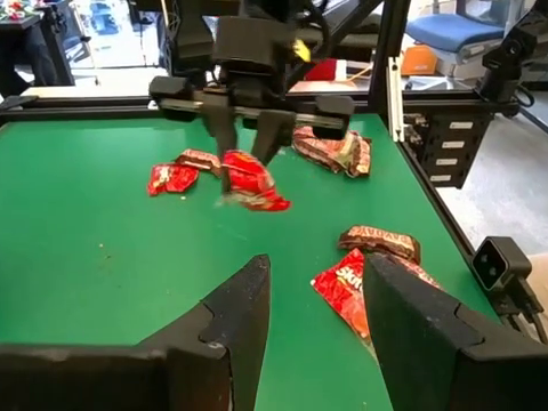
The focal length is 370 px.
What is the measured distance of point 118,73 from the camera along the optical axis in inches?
118.98

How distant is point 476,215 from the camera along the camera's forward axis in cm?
177.8

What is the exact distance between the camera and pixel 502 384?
47 millimetres

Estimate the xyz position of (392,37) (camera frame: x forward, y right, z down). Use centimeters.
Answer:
(62.9, 20.0, -28.6)

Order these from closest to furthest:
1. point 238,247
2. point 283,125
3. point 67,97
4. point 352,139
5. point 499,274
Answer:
1. point 283,125
2. point 499,274
3. point 238,247
4. point 352,139
5. point 67,97

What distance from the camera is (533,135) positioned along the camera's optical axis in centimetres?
239.6

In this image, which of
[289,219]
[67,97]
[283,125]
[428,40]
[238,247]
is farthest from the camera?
[428,40]

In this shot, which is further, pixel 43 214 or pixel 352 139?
pixel 352 139

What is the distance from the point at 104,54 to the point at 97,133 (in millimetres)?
3085

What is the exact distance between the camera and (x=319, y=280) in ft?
1.31

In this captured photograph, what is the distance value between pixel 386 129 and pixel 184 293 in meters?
0.47

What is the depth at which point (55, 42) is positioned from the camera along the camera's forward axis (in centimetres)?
189.9

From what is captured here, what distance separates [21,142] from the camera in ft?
2.06

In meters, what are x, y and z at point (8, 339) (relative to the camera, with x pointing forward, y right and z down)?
(0.347, -0.255, 0.129)

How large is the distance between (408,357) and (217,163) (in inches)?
20.06

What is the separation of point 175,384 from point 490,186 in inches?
88.55

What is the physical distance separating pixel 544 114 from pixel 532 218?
123.6 centimetres

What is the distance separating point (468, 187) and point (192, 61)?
176.9 cm

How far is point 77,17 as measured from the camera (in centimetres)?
214.5

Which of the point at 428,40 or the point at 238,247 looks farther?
the point at 428,40

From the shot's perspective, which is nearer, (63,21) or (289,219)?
(289,219)

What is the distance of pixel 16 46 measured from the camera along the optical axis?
217.3 centimetres

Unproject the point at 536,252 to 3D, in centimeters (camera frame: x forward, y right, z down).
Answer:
(158.5, 112.7, 20.4)
